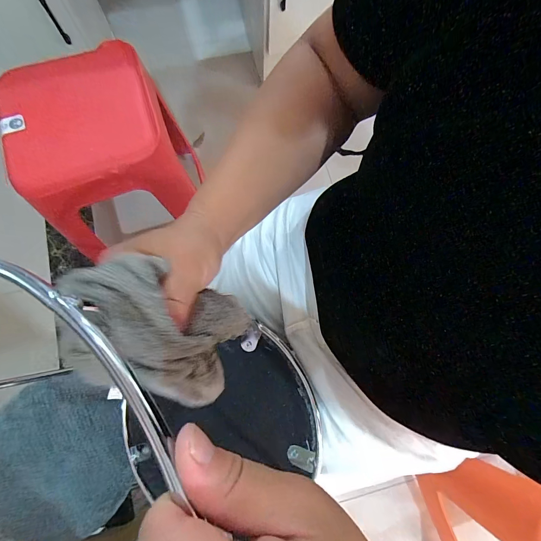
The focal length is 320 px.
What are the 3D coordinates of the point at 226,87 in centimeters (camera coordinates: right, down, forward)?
(-19.5, -80.7, 139.5)

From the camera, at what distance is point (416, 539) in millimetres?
861

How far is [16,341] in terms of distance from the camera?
3.035 feet

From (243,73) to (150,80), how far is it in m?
0.819

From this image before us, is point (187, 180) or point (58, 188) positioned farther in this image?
point (187, 180)

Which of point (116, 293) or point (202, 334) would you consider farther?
point (202, 334)

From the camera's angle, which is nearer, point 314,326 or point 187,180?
point 314,326

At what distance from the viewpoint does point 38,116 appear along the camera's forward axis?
0.618 meters

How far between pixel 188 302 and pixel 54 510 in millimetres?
619

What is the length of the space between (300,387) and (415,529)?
0.855 metres

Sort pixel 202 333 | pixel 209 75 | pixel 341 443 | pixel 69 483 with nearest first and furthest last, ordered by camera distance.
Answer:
pixel 202 333 < pixel 341 443 < pixel 69 483 < pixel 209 75

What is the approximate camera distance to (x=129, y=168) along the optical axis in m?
0.606

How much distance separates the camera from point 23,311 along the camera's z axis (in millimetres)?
949

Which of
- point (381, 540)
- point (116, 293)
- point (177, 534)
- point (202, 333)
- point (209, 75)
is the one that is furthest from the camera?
point (209, 75)

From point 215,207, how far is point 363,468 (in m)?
0.360

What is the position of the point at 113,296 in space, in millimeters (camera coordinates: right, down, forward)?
(-81, 13, 164)

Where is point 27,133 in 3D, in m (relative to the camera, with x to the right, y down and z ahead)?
(-0.461, -0.261, 0.603)

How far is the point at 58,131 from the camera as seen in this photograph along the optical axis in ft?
2.008

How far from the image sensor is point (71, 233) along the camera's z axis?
70.8 centimetres

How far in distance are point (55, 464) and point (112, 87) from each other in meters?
0.724

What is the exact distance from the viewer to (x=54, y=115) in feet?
2.040

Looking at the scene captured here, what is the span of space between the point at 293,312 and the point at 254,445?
16.4cm

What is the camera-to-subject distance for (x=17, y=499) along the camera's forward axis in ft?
1.816
